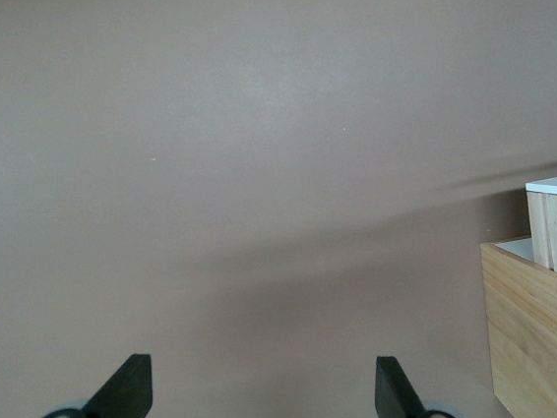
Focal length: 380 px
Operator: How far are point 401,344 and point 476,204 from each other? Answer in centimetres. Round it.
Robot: about 25 centimetres
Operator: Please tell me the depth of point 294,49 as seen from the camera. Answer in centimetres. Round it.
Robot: about 54 centimetres
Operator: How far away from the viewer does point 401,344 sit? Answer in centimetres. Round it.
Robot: about 60 centimetres
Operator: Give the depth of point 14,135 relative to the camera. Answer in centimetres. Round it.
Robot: about 57 centimetres
